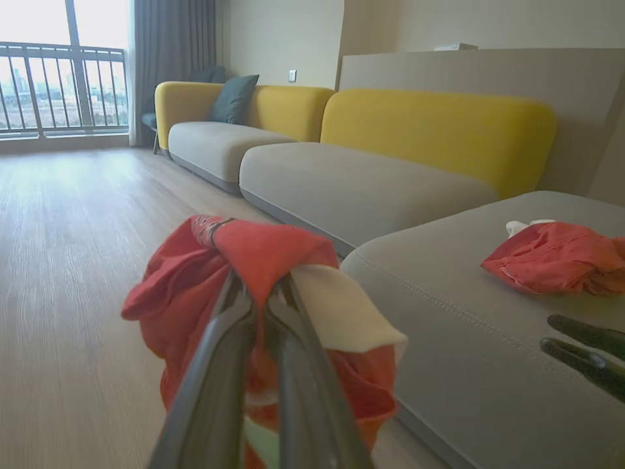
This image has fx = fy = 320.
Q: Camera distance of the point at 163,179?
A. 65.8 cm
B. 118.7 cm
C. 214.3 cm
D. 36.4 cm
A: C
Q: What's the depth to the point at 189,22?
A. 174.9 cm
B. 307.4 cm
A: B
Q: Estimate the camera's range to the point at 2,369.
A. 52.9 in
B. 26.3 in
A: B
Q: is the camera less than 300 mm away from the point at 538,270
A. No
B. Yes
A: A
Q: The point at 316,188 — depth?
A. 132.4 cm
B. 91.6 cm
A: A
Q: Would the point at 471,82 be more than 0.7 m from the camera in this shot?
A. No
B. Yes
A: B
